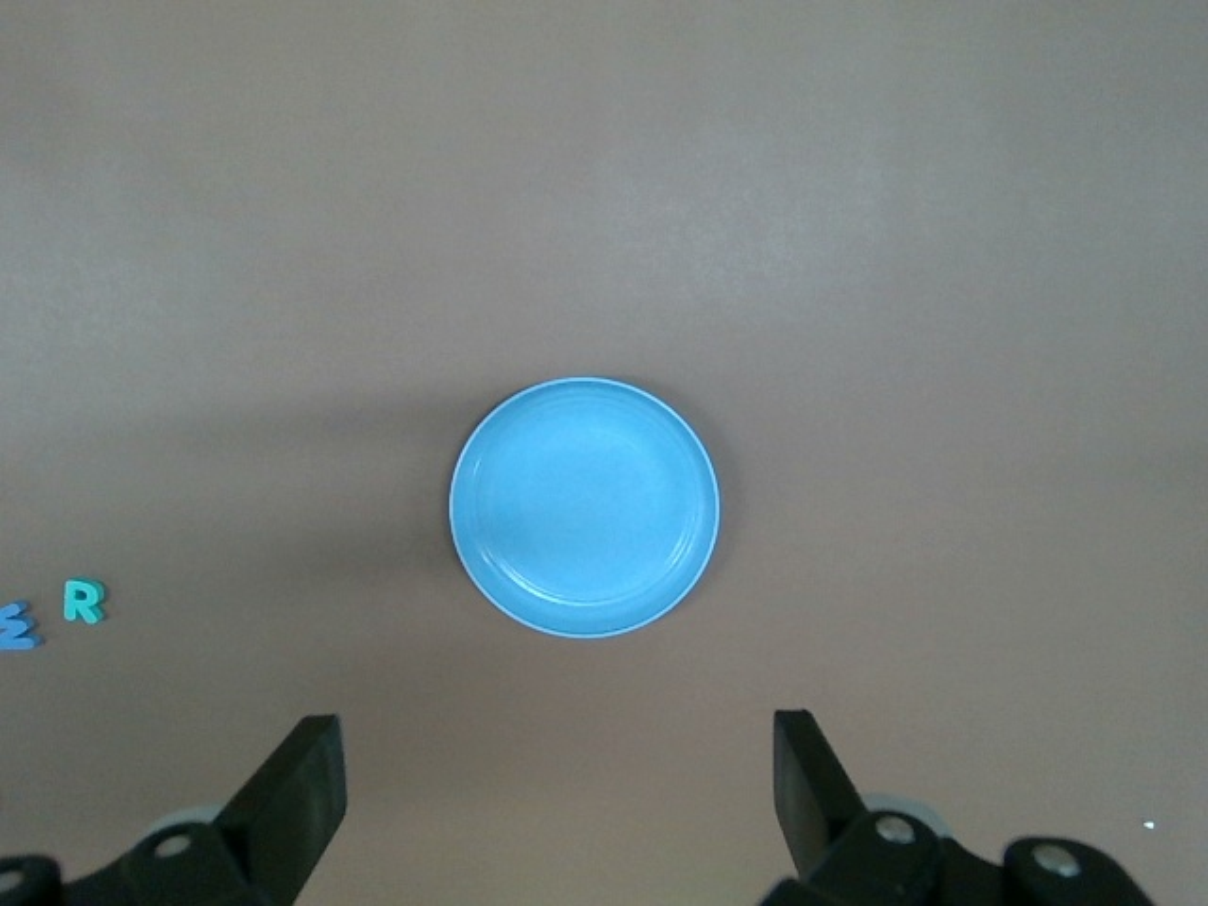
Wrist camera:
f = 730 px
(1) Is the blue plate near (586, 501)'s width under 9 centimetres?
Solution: no
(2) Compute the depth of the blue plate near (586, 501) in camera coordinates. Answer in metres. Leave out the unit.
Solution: 0.552
